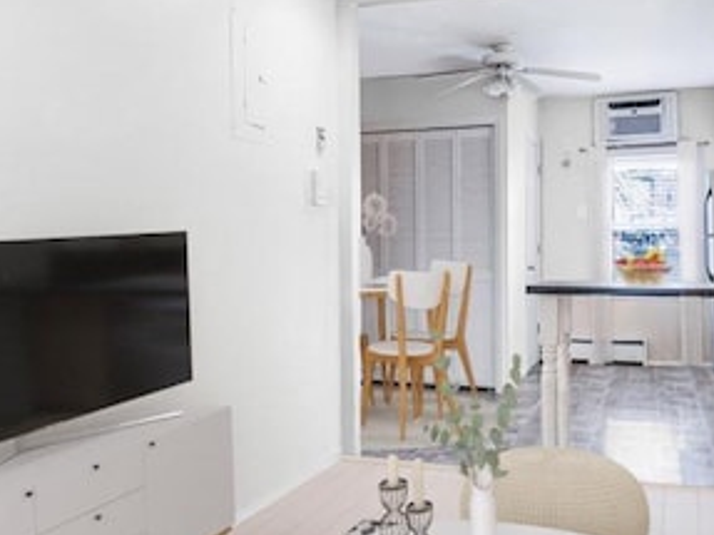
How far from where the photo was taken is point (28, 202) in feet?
8.45

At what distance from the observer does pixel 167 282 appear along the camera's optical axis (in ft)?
9.60

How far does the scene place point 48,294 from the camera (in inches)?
94.1

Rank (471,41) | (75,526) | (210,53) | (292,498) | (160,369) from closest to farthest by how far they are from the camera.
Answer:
1. (75,526)
2. (160,369)
3. (210,53)
4. (292,498)
5. (471,41)

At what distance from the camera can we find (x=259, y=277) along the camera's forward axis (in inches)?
157

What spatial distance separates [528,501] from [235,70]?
206 centimetres

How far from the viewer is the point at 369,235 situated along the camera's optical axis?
305 inches

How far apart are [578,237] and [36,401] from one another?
709cm

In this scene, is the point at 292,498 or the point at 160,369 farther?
the point at 292,498

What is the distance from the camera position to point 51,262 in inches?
94.7

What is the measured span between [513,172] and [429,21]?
81.3 inches

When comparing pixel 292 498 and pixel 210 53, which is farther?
pixel 292 498

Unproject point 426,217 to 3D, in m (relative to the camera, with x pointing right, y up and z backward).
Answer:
(0.57, 0.41, -7.52)

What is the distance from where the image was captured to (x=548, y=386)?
13.4 feet

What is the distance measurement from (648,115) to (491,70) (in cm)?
247

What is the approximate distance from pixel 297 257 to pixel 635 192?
529cm

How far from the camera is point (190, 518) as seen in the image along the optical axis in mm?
2827

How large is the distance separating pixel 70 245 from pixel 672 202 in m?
7.24

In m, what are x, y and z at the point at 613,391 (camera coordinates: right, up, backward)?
(1.94, -0.94, -7.07)

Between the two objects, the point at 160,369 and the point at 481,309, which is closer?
the point at 160,369

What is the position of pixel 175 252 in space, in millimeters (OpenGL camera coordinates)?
(-604, 50, -2971)

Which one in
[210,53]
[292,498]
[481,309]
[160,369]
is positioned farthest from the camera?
[481,309]

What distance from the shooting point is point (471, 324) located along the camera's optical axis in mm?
7421
